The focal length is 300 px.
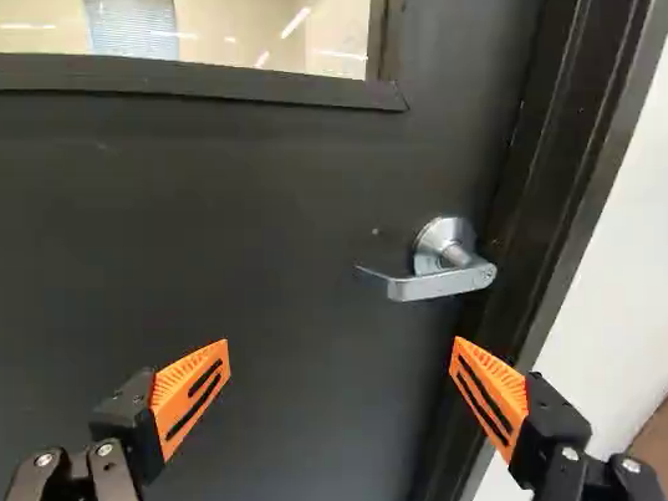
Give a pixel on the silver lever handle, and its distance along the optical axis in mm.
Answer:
[440,280], 283 mm

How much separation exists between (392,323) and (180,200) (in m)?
0.277

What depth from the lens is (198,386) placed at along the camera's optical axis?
0.145 m

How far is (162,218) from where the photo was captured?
0.811ft

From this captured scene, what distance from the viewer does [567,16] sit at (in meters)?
0.273

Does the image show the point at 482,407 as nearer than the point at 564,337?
Yes

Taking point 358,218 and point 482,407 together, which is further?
point 358,218

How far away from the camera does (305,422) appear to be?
1.278ft

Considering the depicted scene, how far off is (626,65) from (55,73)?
419 millimetres

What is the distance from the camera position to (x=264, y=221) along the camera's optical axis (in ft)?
0.907

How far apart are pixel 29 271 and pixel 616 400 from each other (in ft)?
3.217

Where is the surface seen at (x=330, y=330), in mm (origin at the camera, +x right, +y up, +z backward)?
(-5, -96, -347)

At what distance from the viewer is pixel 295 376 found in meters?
0.355

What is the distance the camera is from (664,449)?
736mm

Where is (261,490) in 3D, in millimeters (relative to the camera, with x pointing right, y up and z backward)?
(-110, -365, -411)

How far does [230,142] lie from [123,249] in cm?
12.6

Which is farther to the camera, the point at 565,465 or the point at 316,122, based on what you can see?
the point at 316,122

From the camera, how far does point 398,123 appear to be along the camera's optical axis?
28.8 centimetres
